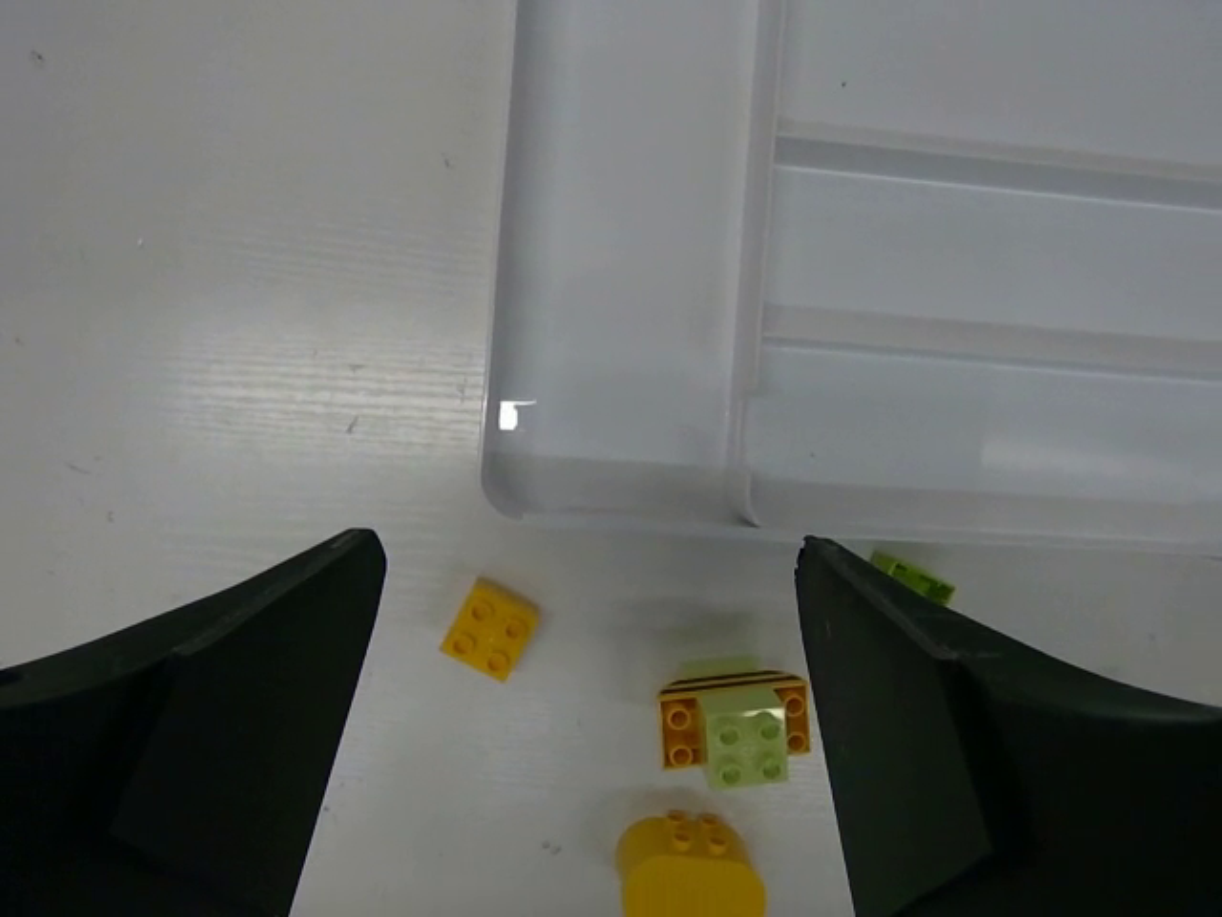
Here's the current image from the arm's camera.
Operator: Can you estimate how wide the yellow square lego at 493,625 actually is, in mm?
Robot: roughly 31 mm
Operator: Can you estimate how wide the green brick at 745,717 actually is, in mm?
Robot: roughly 31 mm
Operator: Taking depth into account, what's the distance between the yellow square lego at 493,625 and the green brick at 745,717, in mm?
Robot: roughly 110 mm
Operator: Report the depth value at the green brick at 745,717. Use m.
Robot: roughly 0.289 m
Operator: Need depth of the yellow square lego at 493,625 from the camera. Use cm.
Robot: roughly 31.8 cm
